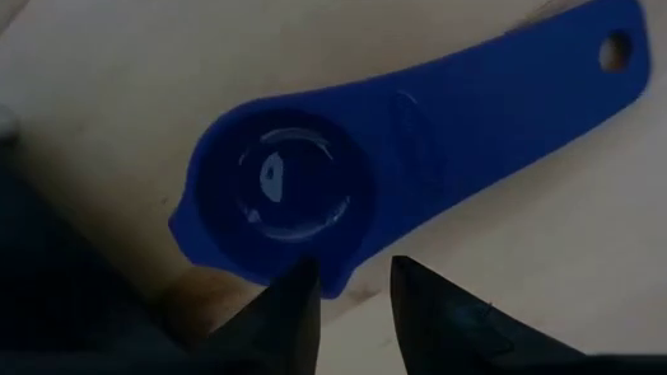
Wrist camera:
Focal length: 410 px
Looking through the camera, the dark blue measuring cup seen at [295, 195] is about 0.12 metres away.
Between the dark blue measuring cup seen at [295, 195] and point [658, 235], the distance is 0.11 metres.
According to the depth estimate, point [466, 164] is 0.10 metres from the camera.
